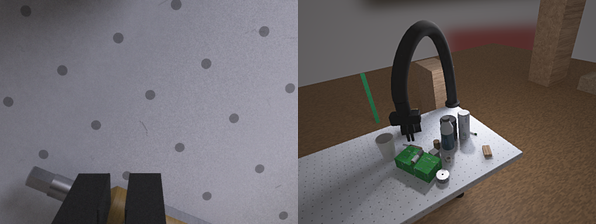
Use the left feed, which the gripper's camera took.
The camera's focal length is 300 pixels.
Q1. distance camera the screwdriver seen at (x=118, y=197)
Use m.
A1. 0.123

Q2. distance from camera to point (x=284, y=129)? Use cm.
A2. 13.5

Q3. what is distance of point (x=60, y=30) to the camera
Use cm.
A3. 12.4

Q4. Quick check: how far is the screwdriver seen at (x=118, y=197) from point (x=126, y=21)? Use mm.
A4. 74

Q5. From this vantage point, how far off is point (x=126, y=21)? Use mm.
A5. 124

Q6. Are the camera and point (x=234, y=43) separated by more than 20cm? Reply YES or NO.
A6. NO

